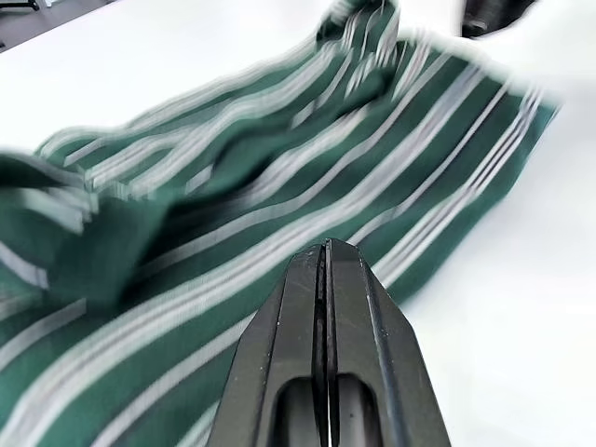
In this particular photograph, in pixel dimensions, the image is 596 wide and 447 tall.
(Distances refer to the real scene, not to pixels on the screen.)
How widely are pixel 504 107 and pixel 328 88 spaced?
0.427ft

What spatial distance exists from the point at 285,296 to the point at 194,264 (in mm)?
95

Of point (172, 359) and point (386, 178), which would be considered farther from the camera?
point (386, 178)

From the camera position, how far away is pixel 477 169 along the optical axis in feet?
0.584

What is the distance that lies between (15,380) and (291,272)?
144 mm

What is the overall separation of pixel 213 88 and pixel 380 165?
0.582 feet

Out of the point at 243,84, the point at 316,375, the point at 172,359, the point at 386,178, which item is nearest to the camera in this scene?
the point at 316,375

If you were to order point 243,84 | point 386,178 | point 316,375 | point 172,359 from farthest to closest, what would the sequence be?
point 243,84 → point 386,178 → point 172,359 → point 316,375

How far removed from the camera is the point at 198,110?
0.241m

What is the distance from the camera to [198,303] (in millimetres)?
135

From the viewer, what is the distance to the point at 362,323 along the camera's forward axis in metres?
0.060

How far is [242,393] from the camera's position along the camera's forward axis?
0.052 meters

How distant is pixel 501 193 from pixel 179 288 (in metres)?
0.192

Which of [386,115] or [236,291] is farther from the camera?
[386,115]

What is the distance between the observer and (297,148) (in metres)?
0.202

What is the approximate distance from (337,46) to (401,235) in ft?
0.705

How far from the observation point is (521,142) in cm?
18.4

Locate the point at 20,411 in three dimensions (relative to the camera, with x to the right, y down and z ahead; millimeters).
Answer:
(-126, 77, 121)

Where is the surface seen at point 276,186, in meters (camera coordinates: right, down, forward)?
(-0.019, -0.032, 0.179)

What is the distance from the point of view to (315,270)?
0.248ft

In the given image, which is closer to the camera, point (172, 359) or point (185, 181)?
point (172, 359)

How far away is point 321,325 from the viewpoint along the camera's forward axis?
0.064m

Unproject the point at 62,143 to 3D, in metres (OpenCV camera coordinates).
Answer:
(-0.195, -0.075, 0.225)
